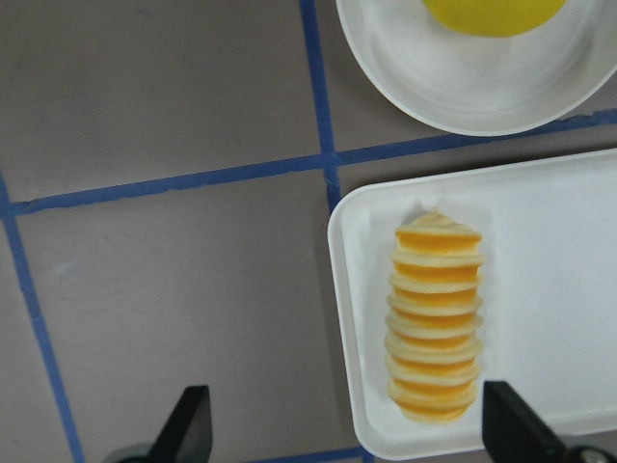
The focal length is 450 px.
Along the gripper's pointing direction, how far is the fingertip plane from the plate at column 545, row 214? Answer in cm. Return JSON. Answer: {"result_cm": 17.1}
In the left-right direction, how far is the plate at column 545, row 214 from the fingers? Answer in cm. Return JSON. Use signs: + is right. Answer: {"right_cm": 15.7}
